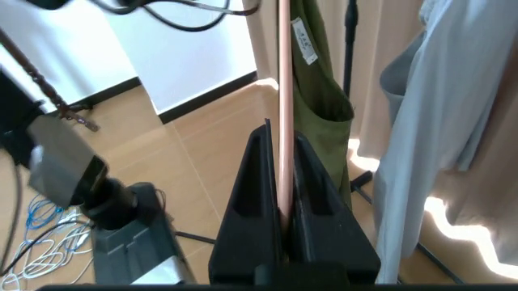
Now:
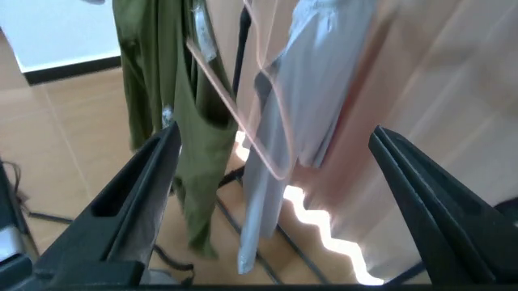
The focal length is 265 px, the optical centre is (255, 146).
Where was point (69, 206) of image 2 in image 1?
[203, 225]
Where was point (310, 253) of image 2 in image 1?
[468, 278]
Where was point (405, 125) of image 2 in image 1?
out of view
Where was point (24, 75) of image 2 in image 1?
[159, 116]
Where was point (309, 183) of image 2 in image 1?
[454, 191]
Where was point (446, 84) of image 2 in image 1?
out of view
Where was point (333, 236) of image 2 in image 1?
[501, 259]
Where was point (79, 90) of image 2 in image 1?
[198, 121]
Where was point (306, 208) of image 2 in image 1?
[452, 222]
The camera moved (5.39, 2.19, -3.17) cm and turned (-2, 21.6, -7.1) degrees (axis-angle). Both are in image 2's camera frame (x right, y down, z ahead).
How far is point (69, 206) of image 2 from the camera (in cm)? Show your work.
Same point in image 1: (203, 225)
Lens distortion: small
Without the rotation = (203, 225) rotated by (2, -21.6, 7.1) degrees = (75, 213)
Parallax in y = 213 − 206 = 7 px, too small to triangulate
Estimated depth ≈ 116.8 cm
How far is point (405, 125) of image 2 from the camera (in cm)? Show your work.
Same point in image 1: out of view, so can't triangulate
Estimated depth ≈ 69.5 cm
